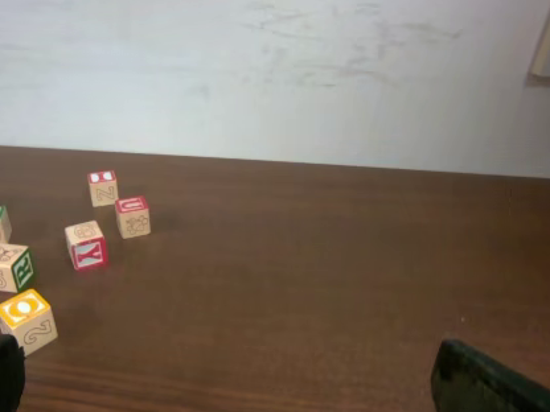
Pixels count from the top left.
I'd like to know the distance between the surface at (538, 259) and the surface at (250, 404). [millimeters] A rough figure will do. Leave out the unit.
344
Please report the distance between the lens and the surface at (538, 259). [millimeters] A rough figure will do. Leave out the unit.
465
Verify: the surface at (250, 404) has smaller depth from the camera than the surface at (163, 54). Answer yes or no.
yes
Is the surface at (94, 82) further away from the camera than the surface at (32, 276)? Answer yes or no.
yes
I'd like to know the distance between the surface at (507, 97) and the surface at (163, 54). [millimeters] A rough figure will do. Leave out the unit.
456
